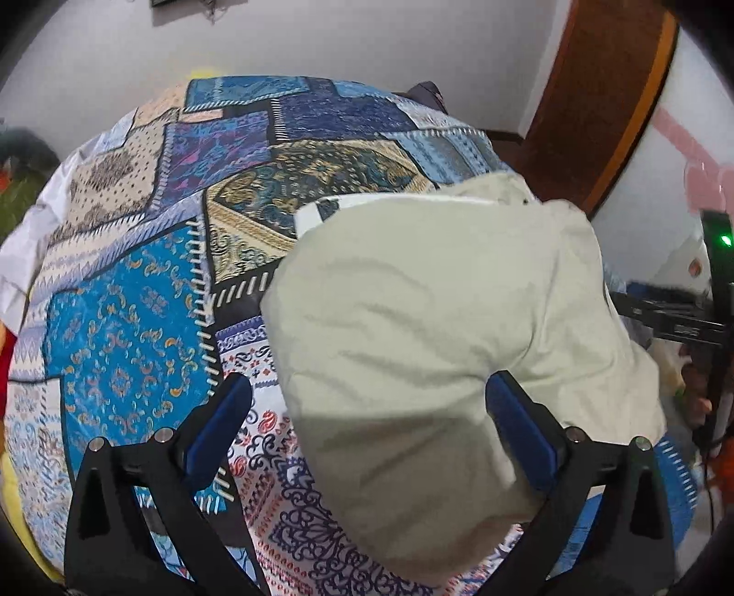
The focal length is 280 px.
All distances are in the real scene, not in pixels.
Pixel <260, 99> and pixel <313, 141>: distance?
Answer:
26.7 centimeters.
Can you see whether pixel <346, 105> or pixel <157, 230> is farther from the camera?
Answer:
Pixel <346, 105>.
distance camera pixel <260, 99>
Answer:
41.3 centimeters.
